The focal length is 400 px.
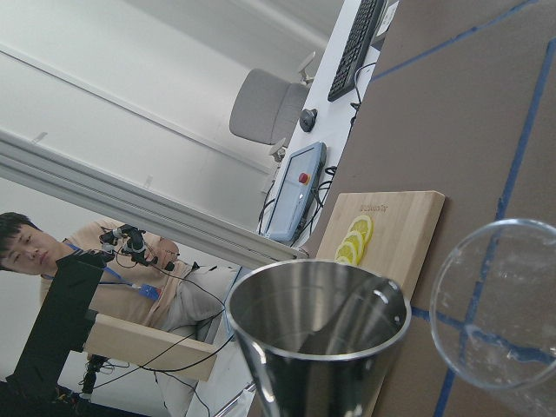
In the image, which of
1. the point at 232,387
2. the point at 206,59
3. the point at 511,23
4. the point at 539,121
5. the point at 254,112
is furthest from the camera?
the point at 206,59

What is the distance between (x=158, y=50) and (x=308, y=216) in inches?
78.17

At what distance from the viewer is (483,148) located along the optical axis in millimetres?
457

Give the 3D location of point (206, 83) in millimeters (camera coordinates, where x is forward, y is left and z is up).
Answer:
(2656, 474, 835)

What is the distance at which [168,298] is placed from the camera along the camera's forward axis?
5.602ft

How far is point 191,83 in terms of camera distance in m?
2.620

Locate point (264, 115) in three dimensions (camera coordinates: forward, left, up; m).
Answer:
(2.298, 0.079, 0.540)

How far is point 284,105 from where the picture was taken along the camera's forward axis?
7.640 ft

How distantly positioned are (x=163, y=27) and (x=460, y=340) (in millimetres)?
2807

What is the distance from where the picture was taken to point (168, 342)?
1.274 m

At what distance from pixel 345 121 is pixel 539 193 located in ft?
2.548

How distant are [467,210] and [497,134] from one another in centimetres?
9.2

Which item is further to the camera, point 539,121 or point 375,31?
point 375,31

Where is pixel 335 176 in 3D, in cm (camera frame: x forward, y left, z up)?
(77.9, -11.0, 6.6)

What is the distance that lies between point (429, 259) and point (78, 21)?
263.0 centimetres

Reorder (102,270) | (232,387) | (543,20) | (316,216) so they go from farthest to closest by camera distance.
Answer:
(102,270) → (232,387) → (316,216) → (543,20)

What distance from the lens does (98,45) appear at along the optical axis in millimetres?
2424

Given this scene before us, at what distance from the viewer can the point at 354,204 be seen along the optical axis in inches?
25.12

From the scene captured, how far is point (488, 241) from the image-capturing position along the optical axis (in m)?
0.165

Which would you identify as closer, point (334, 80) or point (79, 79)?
point (334, 80)

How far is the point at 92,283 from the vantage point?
1.197 meters

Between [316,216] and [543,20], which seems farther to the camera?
[316,216]

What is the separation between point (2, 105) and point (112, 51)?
687mm
